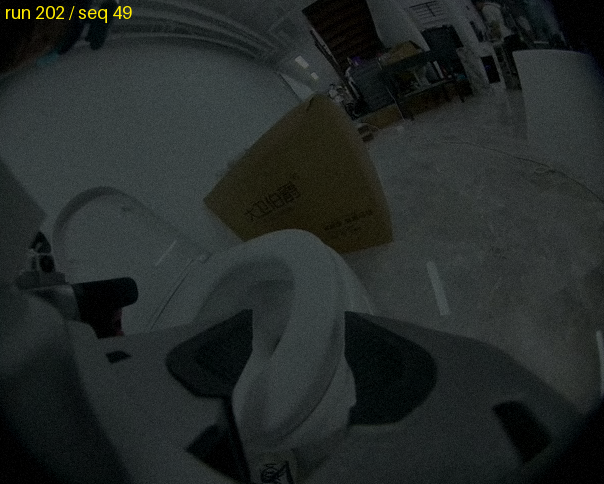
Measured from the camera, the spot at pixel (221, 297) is 0.372 meters away.
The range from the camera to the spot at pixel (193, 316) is 0.309 meters.
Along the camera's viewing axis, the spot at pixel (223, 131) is 1.030 meters out.
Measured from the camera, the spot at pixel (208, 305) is 0.345 meters away.
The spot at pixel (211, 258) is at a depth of 0.456 meters.
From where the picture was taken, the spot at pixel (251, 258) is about 0.294 meters away.
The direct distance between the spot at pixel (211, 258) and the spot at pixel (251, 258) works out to 0.255 meters.
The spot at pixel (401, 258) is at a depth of 0.575 meters.
